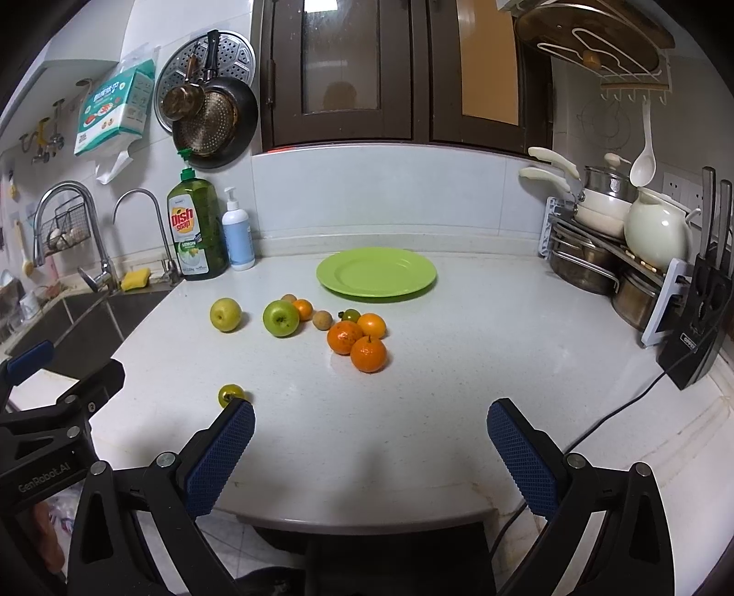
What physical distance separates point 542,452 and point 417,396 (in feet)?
0.748

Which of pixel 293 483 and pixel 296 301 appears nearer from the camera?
pixel 293 483

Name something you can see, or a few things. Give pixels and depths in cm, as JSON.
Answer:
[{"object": "green apple", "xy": [280, 317], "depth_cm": 36.3}, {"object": "oranges", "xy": [362, 343], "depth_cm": 31.5}, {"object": "plate", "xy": [376, 274], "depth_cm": 54.2}]

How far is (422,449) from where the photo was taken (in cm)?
23.6

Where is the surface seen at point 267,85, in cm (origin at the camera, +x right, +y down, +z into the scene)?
(-24.9, -55.6, 47.6)

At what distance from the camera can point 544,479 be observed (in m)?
0.061

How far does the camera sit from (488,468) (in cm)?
21.3

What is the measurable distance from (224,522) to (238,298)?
38.7 centimetres

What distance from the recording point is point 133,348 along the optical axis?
34.9cm

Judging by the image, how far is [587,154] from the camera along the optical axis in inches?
19.57

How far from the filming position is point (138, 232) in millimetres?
595

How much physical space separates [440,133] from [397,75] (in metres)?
0.186

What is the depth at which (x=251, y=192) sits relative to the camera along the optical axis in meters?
0.580

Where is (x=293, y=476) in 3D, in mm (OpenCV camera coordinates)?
(-67, 139, 211)

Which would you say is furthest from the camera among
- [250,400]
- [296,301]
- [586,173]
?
[586,173]

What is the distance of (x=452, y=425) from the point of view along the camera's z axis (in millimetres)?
258

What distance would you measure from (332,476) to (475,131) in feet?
2.482

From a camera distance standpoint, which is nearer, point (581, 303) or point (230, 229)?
point (581, 303)
